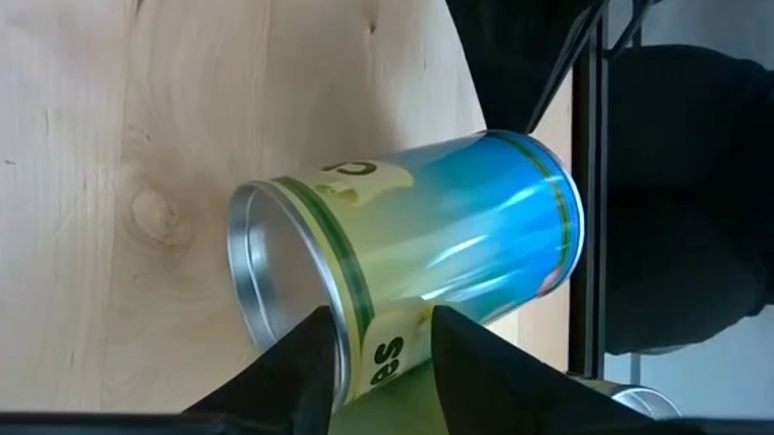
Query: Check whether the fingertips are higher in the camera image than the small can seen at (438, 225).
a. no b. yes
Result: a. no
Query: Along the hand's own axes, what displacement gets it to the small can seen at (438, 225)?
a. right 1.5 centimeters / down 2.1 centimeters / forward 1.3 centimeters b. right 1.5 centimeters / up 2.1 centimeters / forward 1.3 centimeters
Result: b. right 1.5 centimeters / up 2.1 centimeters / forward 1.3 centimeters
